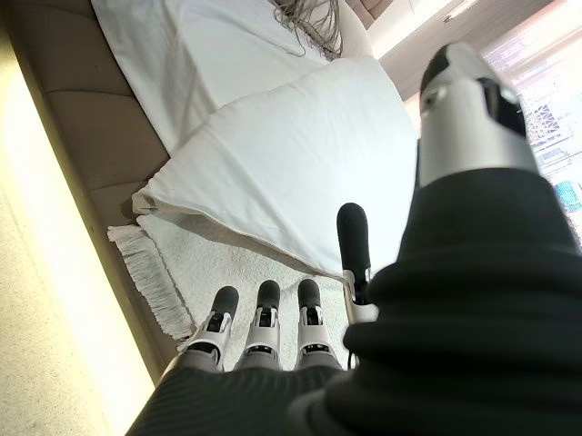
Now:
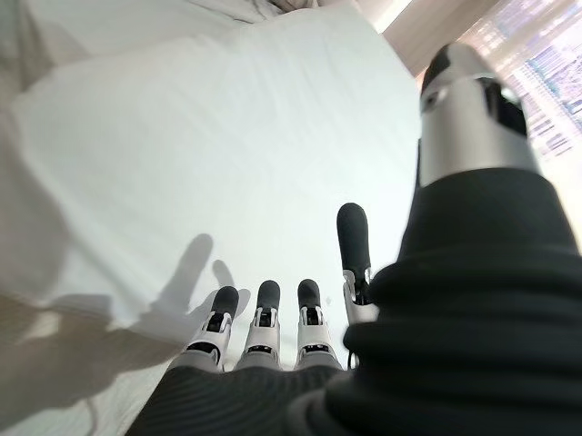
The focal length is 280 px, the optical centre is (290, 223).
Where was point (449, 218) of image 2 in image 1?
on the gripper
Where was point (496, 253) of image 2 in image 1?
on the gripper
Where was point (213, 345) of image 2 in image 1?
on the gripper
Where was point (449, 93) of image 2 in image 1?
on the gripper
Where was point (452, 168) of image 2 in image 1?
on the gripper
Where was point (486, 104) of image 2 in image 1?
on the gripper
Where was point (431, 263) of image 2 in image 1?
on the gripper
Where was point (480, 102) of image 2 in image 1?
on the gripper
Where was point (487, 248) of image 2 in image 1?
on the gripper
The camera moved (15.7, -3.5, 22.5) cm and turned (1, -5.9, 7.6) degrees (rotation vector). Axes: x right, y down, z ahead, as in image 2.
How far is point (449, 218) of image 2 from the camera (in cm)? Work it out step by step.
Match in image 1: it moves with the camera, so can't triangulate
Depth by eye ≈ 5.7 cm
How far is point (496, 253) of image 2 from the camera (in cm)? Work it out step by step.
Match in image 1: it moves with the camera, so can't triangulate
Depth by eye ≈ 4.9 cm
